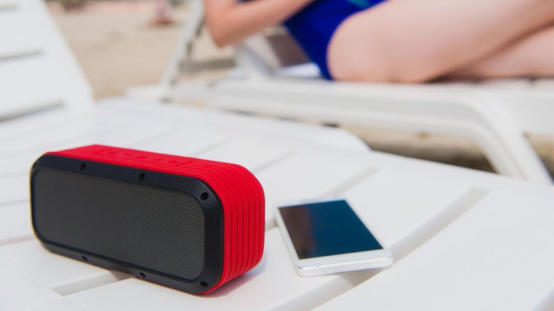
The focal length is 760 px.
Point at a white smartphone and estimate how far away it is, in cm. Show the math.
Location: (328, 238)
Edges: (275, 217), (391, 263)
Apparent span = √((391 - 275)² + (263 - 217)²) = 125 px
Actual span ≈ 11.0 cm
Depth = focal length · actual span / apparent span = 760 · 11.0 / 125 = 66.9 cm
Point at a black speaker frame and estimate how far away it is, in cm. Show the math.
Location: (152, 181)
Edges: (32, 171), (222, 252)
Apparent span = √((222 - 32)² + (252 - 171)²) = 207 px
Actual span ≈ 16.0 cm
Depth = focal length · actual span / apparent span = 760 · 16.0 / 207 = 58.7 cm
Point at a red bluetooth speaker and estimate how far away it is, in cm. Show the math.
Location: (150, 215)
Edges: (32, 191), (263, 236)
Apparent span = √((263 - 32)² + (236 - 191)²) = 235 px
Actual span ≈ 18.6 cm
Depth = focal length · actual span / apparent span = 760 · 18.6 / 235 = 60.2 cm
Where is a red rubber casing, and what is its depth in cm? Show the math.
Location: (221, 181)
Edges: (54, 151), (263, 233)
Apparent span = √((263 - 54)² + (233 - 151)²) = 225 px
Actual span ≈ 17.4 cm
Depth = focal length · actual span / apparent span = 760 · 17.4 / 225 = 58.8 cm
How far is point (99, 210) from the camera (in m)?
0.624
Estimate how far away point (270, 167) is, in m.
0.874
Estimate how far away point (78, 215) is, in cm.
64.0
